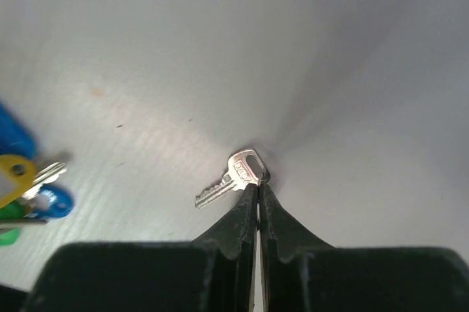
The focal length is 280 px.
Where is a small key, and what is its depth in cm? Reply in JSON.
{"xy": [46, 177], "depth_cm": 14.9}
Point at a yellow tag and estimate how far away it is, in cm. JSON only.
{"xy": [8, 169], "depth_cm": 13.3}
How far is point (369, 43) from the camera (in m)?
0.138
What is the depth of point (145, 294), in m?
0.030
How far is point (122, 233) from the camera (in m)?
0.178
